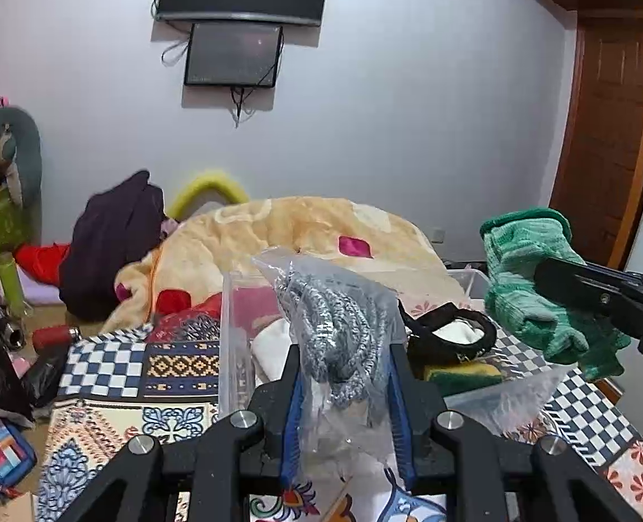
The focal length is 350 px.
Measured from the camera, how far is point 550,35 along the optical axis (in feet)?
5.11

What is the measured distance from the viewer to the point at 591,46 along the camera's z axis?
141.6 cm

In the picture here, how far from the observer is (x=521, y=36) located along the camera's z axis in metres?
1.52

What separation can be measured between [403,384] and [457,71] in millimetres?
1944

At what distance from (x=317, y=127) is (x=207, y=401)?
1.48m

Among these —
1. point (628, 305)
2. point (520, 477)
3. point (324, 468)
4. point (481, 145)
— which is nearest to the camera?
point (520, 477)

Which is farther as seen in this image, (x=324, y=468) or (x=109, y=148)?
(x=109, y=148)

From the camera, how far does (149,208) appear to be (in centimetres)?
84.0

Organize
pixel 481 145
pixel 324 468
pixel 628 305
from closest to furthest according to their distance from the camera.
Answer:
1. pixel 628 305
2. pixel 324 468
3. pixel 481 145

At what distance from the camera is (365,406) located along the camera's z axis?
104 millimetres

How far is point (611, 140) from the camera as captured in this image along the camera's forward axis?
144.1 cm

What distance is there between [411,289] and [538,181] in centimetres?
229.1

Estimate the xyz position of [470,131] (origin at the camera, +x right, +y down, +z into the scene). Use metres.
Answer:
(0.836, -0.748, 1.734)

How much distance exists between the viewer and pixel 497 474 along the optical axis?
0.05 metres

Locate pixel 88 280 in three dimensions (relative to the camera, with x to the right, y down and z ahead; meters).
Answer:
(-0.546, 0.043, 0.669)

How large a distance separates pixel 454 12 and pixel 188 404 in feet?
6.67

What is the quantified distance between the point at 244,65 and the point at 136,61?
514 mm

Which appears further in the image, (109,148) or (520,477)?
(109,148)

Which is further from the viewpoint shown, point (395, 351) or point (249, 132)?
point (249, 132)

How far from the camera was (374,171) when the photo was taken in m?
1.70

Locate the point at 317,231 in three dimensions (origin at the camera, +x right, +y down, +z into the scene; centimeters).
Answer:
(-1.0, -7.3, 85.2)

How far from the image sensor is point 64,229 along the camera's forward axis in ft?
4.49

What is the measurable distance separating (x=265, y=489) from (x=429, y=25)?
1.94m
